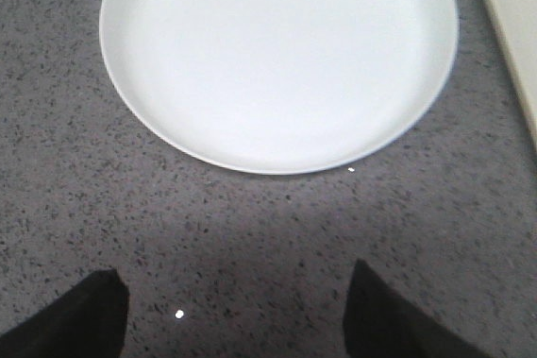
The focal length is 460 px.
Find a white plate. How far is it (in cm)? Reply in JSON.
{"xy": [276, 78], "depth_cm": 25.2}
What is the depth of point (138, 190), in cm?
23.5
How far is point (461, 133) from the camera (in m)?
0.23
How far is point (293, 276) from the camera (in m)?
0.21
